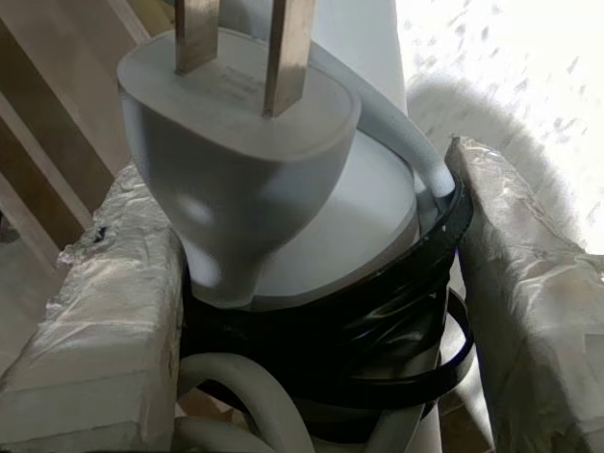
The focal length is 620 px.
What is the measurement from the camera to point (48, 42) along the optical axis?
28.79 inches

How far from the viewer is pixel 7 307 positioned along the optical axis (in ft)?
3.855

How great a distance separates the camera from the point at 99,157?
29.40 inches

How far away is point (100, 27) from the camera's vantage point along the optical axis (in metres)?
0.724
